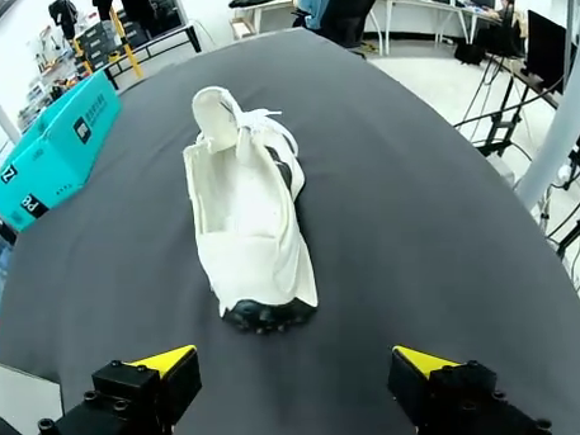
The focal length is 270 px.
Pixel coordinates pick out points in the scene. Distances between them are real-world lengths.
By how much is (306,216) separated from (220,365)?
0.179 m

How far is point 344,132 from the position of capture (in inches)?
14.98

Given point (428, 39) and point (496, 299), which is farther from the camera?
point (428, 39)

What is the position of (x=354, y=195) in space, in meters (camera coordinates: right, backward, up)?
(0.074, -0.303, 0.026)

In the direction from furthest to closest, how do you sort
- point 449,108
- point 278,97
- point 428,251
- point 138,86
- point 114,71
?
point 114,71 → point 449,108 → point 138,86 → point 278,97 → point 428,251

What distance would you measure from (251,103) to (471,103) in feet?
7.491

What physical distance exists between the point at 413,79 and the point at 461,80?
636 millimetres

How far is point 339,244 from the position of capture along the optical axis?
26.9cm

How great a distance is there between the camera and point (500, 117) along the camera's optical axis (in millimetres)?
856

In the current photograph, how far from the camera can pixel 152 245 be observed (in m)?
0.307

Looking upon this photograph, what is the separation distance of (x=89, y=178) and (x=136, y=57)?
306.3cm

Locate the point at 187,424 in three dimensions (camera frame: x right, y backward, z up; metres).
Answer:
(-0.097, -0.177, -0.185)

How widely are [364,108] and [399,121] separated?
6.5 centimetres

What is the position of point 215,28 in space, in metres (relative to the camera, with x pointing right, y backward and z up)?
(-0.874, -2.495, 2.259)

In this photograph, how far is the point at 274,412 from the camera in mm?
179

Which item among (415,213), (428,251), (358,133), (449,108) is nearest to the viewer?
(428,251)

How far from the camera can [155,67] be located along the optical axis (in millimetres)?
2622

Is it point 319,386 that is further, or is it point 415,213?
point 415,213

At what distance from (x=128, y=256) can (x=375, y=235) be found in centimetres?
30.3

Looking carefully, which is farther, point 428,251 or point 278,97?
point 278,97

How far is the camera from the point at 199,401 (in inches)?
7.50

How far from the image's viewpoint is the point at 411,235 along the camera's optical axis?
26.2 centimetres

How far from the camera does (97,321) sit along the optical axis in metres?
0.252
